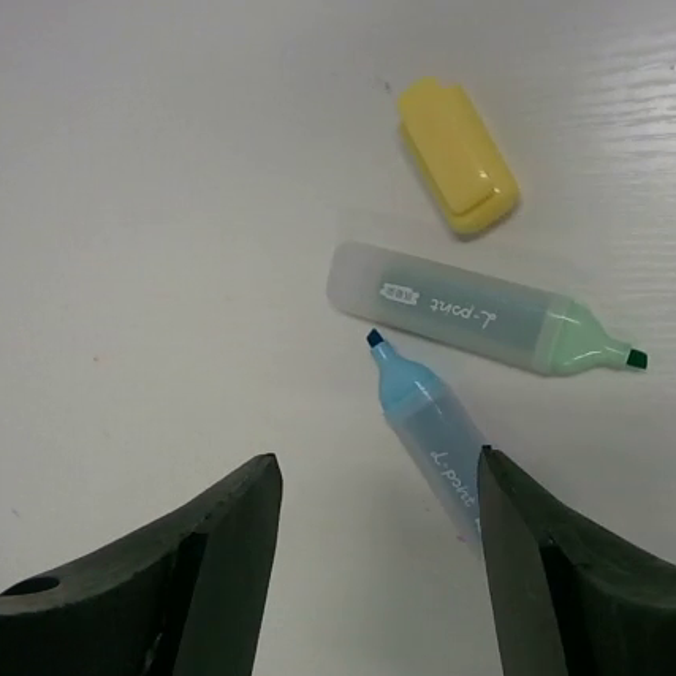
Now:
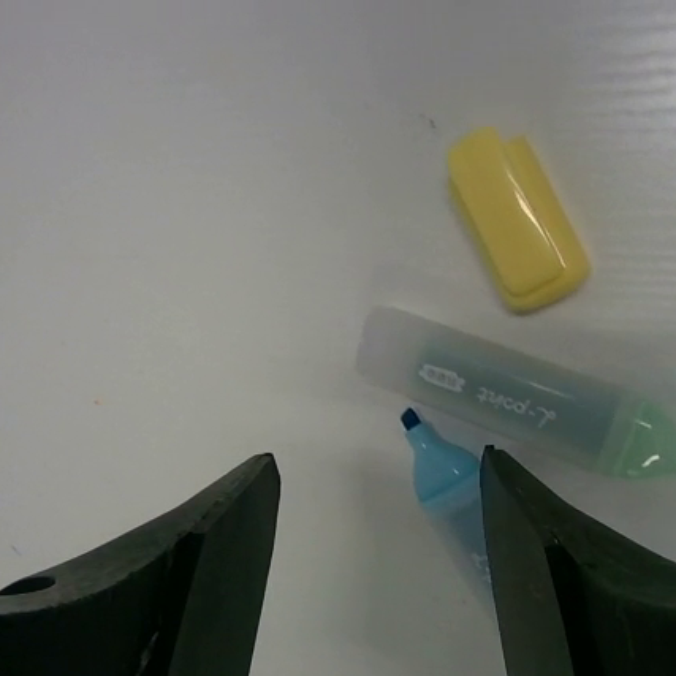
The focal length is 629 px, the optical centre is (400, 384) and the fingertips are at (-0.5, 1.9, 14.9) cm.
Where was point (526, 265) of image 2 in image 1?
[464, 186]
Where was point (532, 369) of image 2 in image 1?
[476, 283]
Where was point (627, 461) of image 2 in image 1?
[557, 353]
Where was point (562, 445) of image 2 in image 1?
[502, 345]
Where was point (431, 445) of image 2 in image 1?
[394, 362]
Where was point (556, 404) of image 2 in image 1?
[496, 308]
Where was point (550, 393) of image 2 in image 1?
[491, 299]
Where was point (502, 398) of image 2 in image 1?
[451, 306]
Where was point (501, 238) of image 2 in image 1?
[443, 165]
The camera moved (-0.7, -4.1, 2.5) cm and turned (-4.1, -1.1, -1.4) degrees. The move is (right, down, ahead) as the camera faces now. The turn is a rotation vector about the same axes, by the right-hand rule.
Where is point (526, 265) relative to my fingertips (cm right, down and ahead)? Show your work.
Same point in image 1: (464, 186)
Lens distortion: small
Without the rotation = (464, 186) rotated by (4.1, 1.1, 1.4) degrees = (484, 137)
Shift in y = 137 − 265 = -128 px
Pixels from centre = 137 − 384 = -247 px
Depth = (focal length × move down − pixels from centre × move ahead) / shift = (629 × (-4.1) − (-247) × 2.5) / (-128) = (-2578.9 − (-617.5)) / (-128) = -1961.4 / (-128) = 15.3 cm
Right of the camera = (x − centre x) × depth / focal length = (526 − 400) × 15.3 / 629 = 3.1 cm
Down from the camera = (y − centre y) × depth / focal length = (265 − 384) × 15.3 / 629 = -2.9 cm
From the fingertips = (right, down, depth) − fingertips = (3.1, -2.9, 15.3) − (-0.5, 1.9, 14.9) = (3.6, -4.8, 0.4) cm
Is that point where the fingertips would close? no
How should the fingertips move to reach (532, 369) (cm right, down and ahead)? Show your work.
Same point in image 1: (476, 283)
Lens distortion: small
Without the rotation = (476, 283) rotated by (4.1, 1.1, 1.4) degrees = (492, 238)
Shift in y = 238 − 369 = -131 px
Pixels from centre = 238 − 384 = -146 px
Depth = (focal length × move down − pixels from centre × move ahead) / shift = (629 × (-4.1) − (-146) × 2.5) / (-131) = (-2578.9 − (-365)) / (-131) = -2213.9 / (-131) = 16.9 cm
Right of the camera = (x − centre x) × depth / focal length = (532 − 400) × 16.9 / 629 = 3.5 cm
Down from the camera = (y − centre y) × depth / focal length = (369 − 384) × 16.9 / 629 = -0.4 cm
From the fingertips = (right, down, depth) − fingertips = (3.5, -0.4, 16.9) − (-0.5, 1.9, 14.9) = (4.0, -2.3, 2.0) cm
Is that point where the fingertips would close? no
